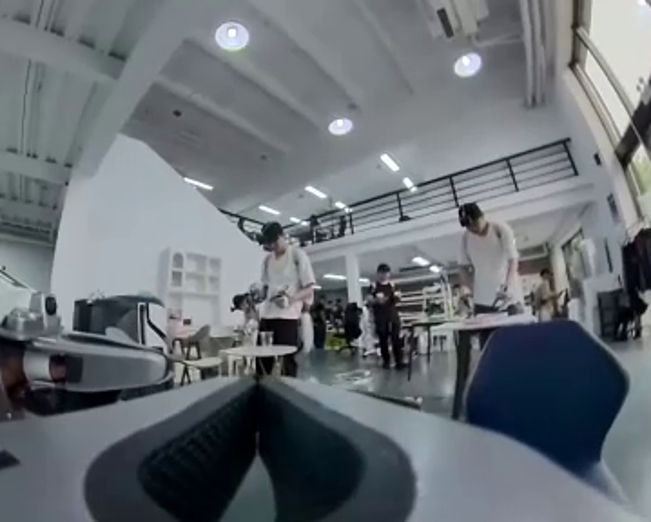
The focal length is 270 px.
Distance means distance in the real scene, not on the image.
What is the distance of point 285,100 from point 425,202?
162.33 inches

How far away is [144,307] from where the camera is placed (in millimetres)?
2189

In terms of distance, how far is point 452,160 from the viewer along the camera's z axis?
610.3cm

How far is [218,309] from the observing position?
4234 millimetres

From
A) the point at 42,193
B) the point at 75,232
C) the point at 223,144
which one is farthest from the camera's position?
the point at 223,144

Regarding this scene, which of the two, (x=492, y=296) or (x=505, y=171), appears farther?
(x=505, y=171)

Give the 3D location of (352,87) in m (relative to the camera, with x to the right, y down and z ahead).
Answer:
(0.801, -4.116, 5.934)

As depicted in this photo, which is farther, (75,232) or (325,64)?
(325,64)

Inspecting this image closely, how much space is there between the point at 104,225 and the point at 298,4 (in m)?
4.910

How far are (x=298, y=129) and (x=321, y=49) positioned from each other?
8.544 ft

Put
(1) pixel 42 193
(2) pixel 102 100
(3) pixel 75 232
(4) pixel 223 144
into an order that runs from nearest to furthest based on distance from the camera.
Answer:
1. (2) pixel 102 100
2. (3) pixel 75 232
3. (1) pixel 42 193
4. (4) pixel 223 144

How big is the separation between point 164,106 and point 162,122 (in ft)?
2.151

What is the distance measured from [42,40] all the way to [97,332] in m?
2.431

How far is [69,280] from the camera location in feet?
6.348

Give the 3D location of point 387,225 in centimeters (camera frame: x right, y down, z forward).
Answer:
(144.7, -80.9, 641.5)

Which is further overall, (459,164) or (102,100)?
(459,164)

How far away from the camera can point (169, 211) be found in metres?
3.757

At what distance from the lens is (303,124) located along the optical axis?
6.976 meters

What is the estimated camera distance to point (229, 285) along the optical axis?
450.2 centimetres

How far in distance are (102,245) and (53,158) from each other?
1.255 m

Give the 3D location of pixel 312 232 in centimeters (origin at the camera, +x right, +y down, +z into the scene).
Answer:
(-34.4, -79.5, 775.0)

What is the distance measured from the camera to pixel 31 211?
2.818m

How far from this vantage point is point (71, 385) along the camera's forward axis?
12.5 cm
